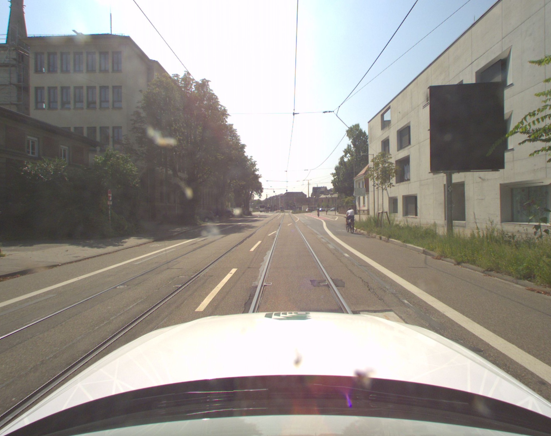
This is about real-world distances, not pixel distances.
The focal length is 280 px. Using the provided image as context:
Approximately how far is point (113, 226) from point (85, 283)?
11.8 meters

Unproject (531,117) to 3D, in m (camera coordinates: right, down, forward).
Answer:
(5.83, -2.26, 6.03)

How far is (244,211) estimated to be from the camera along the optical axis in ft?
239

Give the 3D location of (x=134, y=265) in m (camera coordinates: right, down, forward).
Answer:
(-4.13, 1.37, 8.35)

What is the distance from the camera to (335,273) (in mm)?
6595

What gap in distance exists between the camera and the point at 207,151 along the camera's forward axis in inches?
1089

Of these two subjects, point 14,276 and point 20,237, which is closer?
point 14,276

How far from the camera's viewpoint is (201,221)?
32178 mm

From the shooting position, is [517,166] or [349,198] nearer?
[517,166]

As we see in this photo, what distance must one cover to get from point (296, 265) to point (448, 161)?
22.6 feet

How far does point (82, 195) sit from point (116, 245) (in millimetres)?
4719

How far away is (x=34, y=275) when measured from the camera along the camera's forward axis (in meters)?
7.81

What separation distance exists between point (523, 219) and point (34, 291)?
19.6m

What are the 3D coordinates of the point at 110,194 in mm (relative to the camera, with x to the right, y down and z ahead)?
(-9426, -1366, 16072)

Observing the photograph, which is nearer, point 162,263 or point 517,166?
point 162,263

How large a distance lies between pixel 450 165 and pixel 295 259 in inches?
261

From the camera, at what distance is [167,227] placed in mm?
26135

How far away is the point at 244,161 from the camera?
46.8 m

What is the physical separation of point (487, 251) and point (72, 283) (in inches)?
395

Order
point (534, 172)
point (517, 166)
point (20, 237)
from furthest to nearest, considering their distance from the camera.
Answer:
point (20, 237)
point (517, 166)
point (534, 172)

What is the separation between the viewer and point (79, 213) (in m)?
16.5

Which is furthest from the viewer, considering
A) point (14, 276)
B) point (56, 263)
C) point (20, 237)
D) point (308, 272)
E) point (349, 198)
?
point (349, 198)

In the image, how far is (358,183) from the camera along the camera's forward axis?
59.4 metres
